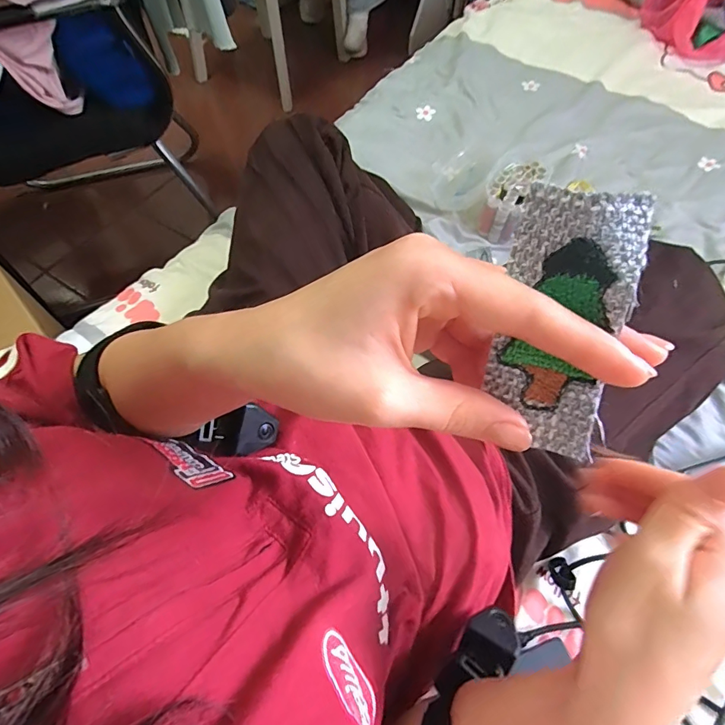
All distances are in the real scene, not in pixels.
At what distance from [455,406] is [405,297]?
0.135 ft

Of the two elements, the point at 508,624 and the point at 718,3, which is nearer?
the point at 508,624

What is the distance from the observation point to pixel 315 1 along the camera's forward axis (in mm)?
1930

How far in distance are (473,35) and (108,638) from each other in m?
1.124

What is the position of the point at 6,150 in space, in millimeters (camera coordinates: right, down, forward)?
(-677, -402, 839)

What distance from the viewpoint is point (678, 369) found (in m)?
0.438

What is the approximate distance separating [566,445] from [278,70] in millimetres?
2007

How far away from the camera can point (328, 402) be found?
5.41 inches

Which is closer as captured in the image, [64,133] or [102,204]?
[64,133]

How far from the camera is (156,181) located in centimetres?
143.2

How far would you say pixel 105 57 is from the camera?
2.580 feet

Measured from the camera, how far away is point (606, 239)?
0.410 feet

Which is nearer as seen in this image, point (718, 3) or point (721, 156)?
point (721, 156)

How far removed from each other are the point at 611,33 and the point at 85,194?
1.499m

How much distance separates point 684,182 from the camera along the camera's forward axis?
29.00 inches

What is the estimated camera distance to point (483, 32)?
3.015ft

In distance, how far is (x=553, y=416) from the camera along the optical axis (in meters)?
0.148

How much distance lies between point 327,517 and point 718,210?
809 millimetres

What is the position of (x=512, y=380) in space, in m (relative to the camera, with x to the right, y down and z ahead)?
(0.051, 0.006, 0.152)

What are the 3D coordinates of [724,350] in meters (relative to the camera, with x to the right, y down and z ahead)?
(0.371, -0.012, 0.454)

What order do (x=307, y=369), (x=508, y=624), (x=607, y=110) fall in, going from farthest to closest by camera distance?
(x=607, y=110) → (x=508, y=624) → (x=307, y=369)

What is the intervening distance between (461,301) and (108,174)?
5.311ft

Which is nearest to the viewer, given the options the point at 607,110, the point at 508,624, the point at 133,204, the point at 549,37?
the point at 508,624
